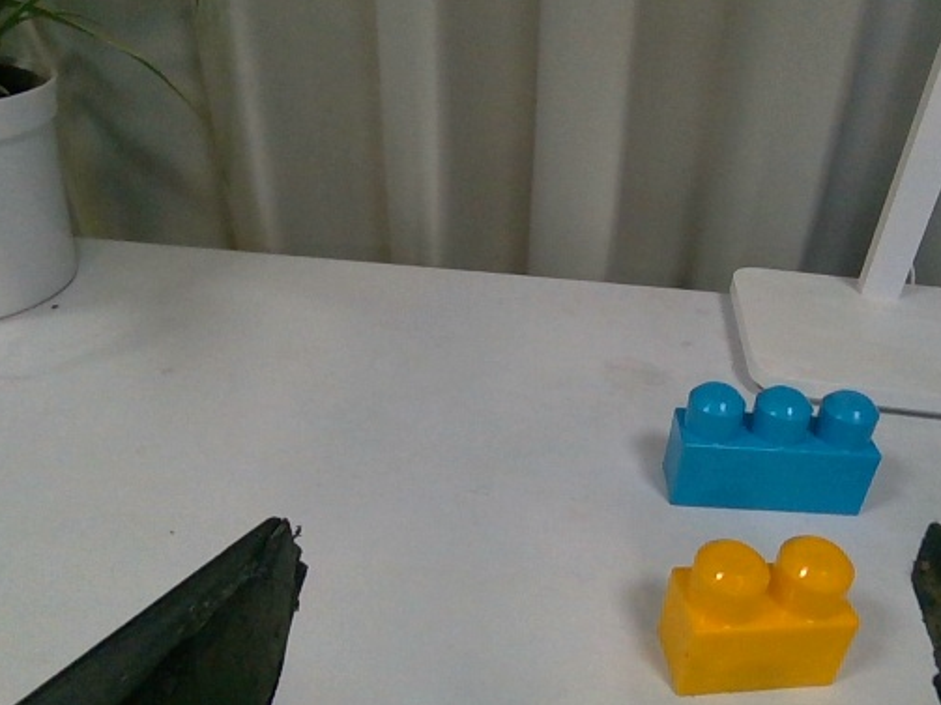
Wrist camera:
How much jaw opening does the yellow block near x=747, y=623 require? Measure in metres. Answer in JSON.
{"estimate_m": 0.069}

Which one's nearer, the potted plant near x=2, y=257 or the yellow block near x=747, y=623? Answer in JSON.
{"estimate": "yellow block"}

